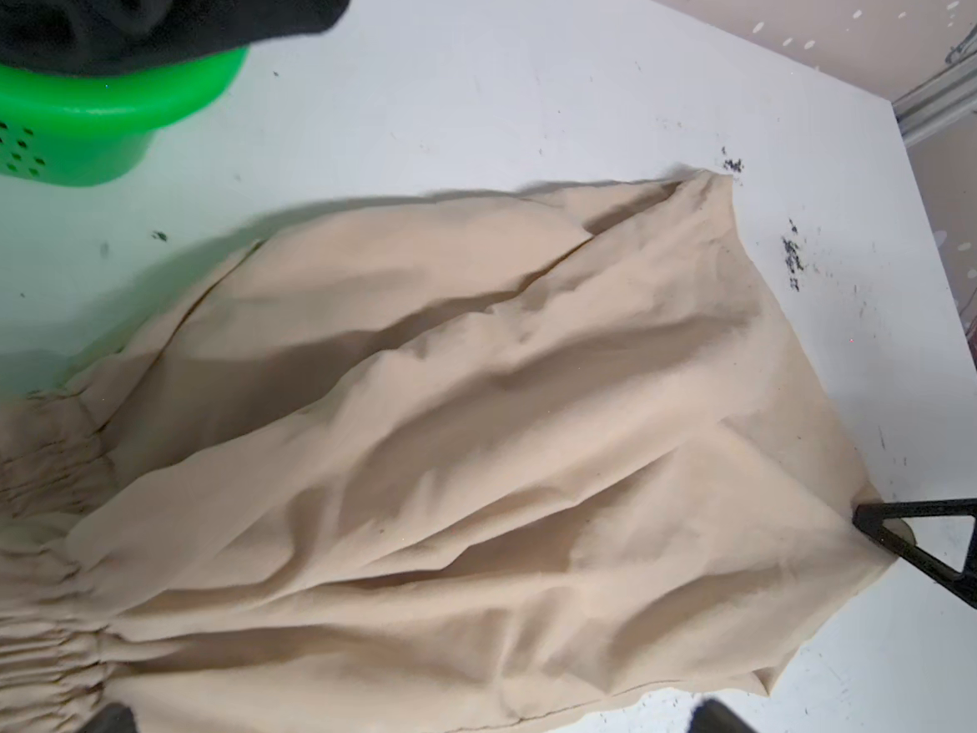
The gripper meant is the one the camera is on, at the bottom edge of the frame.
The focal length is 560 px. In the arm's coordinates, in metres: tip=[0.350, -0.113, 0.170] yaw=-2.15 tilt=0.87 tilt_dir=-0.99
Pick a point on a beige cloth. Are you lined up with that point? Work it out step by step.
Beige cloth: pixel (460, 483)
Going straight down, the gripper lands at: (247, 659)
Gap right in the image ~ 0.080 m
Gap up in the image ~ 0.064 m
Image right, in the arm's axes = (cos(yaw), sin(yaw)) = (cos(-2.15), sin(-2.15)) = (-0.547, -0.837)
Image up, in the arm's axes = (-sin(yaw), cos(yaw)) = (0.837, -0.547)
Move = gap right * image right + gap up * image up = 0.080 * (-0.547, -0.837) + 0.064 * (0.837, -0.547) = (0.010, -0.102) m
Goal = tip + move = (0.350, -0.113) + (0.010, -0.102) = (0.360, -0.215) m
Length of the move = sqrt(0.010**2 + (-0.102)**2) = 0.102 m
Lined up (within 0.02 m)? 0.102 >= 0.02, so no
